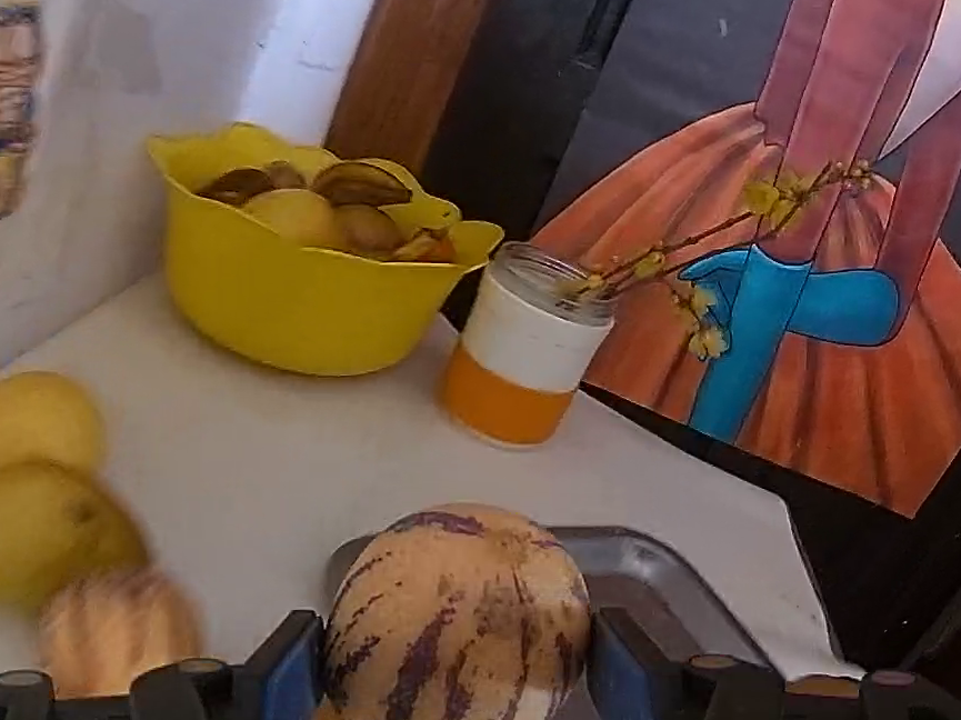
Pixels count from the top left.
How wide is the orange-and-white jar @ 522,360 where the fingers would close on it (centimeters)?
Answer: 7.3
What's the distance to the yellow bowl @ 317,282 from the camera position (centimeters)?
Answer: 39.2
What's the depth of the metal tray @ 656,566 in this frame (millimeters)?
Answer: 405
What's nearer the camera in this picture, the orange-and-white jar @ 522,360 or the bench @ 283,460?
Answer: bench
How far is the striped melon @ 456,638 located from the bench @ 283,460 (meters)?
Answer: 0.271
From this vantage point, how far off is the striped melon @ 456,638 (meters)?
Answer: 0.129
